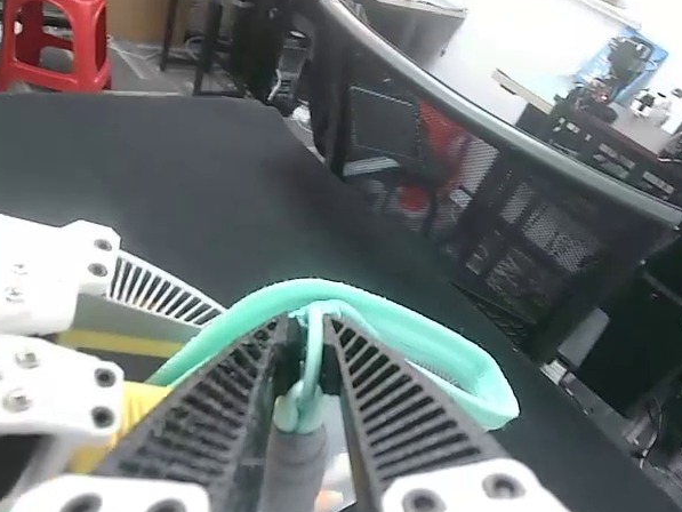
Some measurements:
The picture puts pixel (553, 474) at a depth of 17.2 inches.
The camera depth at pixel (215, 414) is 3.7 inches.
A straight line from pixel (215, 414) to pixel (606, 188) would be 22.3 inches long.
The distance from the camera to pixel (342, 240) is 22.9 inches.
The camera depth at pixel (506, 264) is 28.8 inches.
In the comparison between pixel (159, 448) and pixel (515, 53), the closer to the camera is pixel (159, 448).
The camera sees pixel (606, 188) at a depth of 21.9 inches.
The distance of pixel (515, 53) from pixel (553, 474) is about 79.8 inches.
